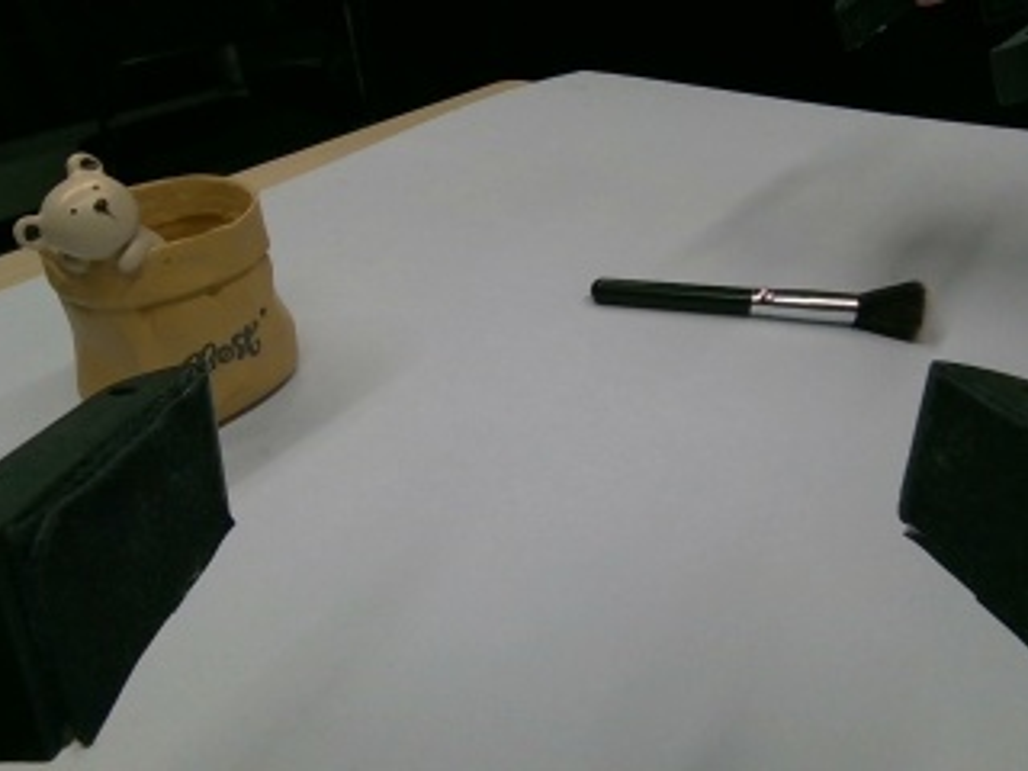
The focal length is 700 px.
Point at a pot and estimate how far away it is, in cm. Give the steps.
Pixel: (178, 290)
Endpoints: (70, 321), (269, 238)
Size in the image = √((269 − 70)² + (321 − 238)²) = 216 px
Actual size ≈ 7.3 cm
Distance from the camera = focal length × actual size / size in the image = 700 × 7.3 / 216 = 23.7 cm
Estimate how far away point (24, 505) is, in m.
0.060
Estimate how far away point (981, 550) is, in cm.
7.9
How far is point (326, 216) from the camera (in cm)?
43.6
